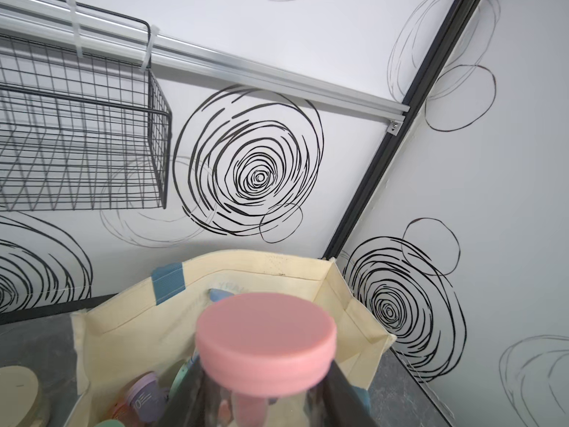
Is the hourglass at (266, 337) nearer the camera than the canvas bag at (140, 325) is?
Yes.

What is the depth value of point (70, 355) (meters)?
The camera is separated from point (70, 355) by 0.352 m.

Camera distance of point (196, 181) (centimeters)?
The camera sees point (196, 181) at a depth of 44.6 cm.

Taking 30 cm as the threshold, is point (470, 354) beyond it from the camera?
Yes.

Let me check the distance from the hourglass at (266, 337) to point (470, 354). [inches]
A straight line from the hourglass at (266, 337) to point (470, 354) would be 24.5 in long.

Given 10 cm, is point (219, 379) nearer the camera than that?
Yes.

